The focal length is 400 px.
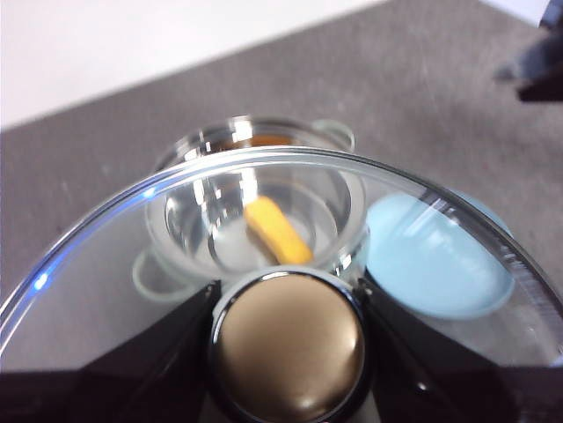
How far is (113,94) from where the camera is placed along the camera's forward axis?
2.481ft

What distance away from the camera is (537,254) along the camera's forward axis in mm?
526

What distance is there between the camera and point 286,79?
2.540 feet

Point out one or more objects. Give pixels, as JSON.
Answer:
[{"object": "lid", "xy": [422, 230]}]

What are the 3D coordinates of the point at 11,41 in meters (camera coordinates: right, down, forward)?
(-0.432, -0.266, 0.623)

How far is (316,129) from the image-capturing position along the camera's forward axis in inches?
19.33

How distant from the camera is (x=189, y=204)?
19.0cm

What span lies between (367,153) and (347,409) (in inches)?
22.85

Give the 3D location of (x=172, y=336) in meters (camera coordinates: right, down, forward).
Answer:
(-0.027, 0.029, 0.093)

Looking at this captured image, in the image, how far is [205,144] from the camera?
47.7cm

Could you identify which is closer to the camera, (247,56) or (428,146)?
(428,146)

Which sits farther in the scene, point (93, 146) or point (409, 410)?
point (93, 146)

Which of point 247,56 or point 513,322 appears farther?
point 247,56

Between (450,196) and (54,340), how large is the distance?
464 mm

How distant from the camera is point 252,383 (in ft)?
0.306

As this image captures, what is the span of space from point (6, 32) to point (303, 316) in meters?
0.735

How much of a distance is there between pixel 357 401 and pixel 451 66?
82.7 centimetres

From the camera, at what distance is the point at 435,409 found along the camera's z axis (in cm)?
7.6
